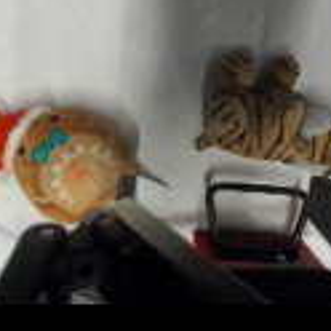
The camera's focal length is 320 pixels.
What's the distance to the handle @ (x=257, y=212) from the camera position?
14 inches.
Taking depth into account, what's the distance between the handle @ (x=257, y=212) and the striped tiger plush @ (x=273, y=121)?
5 inches.
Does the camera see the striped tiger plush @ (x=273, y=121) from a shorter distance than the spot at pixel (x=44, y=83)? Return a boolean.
True
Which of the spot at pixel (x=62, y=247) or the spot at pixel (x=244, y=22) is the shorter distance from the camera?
The spot at pixel (x=62, y=247).
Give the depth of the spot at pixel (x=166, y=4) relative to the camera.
11 inches.
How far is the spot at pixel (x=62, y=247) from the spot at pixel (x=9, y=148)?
9 inches.
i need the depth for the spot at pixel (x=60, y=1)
11 inches.
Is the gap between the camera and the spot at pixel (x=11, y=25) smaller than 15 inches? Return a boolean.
True
